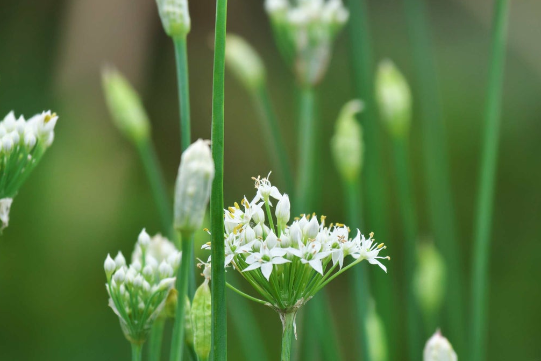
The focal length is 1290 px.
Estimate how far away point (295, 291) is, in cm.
28.3
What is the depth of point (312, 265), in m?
0.277
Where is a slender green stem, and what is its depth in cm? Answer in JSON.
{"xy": [491, 165], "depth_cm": 38.9}
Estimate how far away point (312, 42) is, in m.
0.400
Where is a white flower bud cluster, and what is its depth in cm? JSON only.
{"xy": [289, 248], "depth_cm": 27.9}
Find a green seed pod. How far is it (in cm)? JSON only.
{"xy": [193, 187], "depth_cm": 25.4}
